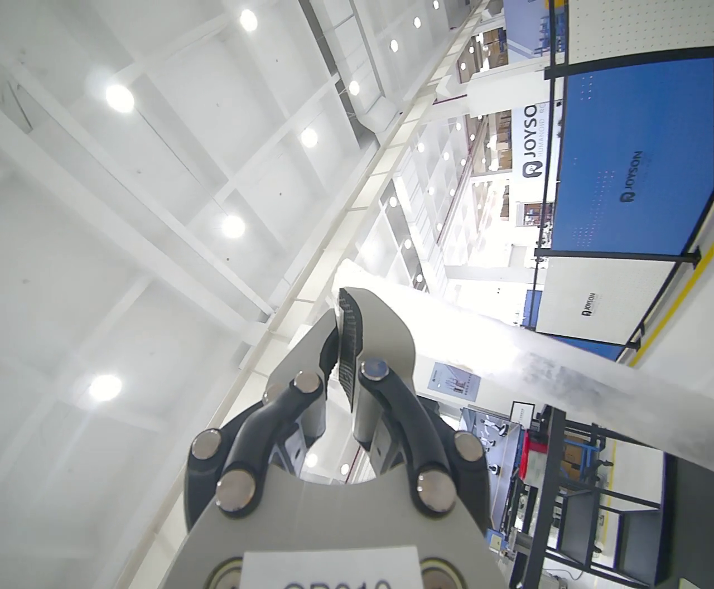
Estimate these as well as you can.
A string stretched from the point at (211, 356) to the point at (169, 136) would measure 2.42 metres.
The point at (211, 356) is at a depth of 3.21 metres.
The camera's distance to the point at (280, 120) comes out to 3.35 metres.
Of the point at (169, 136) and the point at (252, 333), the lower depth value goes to the point at (169, 136).
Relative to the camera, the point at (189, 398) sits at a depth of 3.11 metres.
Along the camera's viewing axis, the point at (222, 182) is 3.04 metres out.
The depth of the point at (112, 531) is 2.74 metres.
